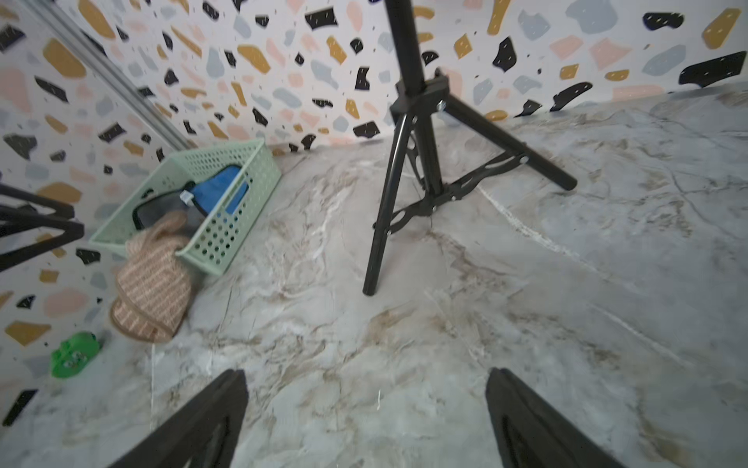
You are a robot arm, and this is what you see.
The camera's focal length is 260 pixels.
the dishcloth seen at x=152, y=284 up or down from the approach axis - down
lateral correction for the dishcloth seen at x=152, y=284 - left
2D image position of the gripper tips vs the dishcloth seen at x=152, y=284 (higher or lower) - lower
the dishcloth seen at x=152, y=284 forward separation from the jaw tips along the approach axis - 25.4 centimetres
